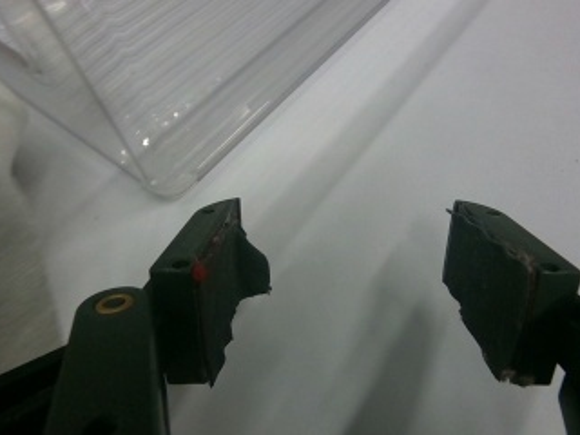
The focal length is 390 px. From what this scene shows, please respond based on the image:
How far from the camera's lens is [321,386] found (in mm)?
105

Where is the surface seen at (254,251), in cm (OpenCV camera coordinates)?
(-0.8, 0.8, 9.7)

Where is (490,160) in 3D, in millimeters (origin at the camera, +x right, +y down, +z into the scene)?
(73, -21, 139)

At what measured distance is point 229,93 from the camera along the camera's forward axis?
6.36 inches

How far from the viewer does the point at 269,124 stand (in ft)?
0.499

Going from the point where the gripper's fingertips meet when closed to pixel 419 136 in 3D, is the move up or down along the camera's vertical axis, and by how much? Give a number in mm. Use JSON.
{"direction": "up", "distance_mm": 32}

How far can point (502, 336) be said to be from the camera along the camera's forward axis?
0.071 metres

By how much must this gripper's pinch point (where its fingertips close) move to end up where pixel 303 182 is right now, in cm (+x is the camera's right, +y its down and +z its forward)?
(-1.1, -1.4, 2.7)

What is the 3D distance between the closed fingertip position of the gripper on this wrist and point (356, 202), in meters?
0.024

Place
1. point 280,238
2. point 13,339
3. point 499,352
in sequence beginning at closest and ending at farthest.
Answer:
1. point 499,352
2. point 13,339
3. point 280,238

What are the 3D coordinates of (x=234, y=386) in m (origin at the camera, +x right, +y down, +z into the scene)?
(-0.015, 0.046, 0.106)

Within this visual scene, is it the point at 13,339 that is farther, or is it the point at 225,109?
the point at 225,109

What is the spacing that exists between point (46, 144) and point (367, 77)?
0.423 feet

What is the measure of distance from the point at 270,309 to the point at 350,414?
0.117 feet

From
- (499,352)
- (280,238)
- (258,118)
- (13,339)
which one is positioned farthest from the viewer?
(258,118)

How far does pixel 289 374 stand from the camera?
10.7 centimetres

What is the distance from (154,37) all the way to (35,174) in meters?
0.082

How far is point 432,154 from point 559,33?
10.0 cm

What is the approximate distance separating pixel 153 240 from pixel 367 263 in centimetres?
6.9

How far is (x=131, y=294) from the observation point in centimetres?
7.0

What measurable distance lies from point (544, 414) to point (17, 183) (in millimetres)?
181

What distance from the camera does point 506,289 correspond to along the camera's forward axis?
0.230ft

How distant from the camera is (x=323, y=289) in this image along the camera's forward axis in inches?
4.66

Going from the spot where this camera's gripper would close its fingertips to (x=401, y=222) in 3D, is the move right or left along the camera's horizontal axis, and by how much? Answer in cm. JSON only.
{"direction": "right", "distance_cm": 2.1}

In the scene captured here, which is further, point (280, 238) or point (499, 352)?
point (280, 238)

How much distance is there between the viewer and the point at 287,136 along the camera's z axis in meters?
0.149

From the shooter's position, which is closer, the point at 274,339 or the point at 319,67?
the point at 274,339
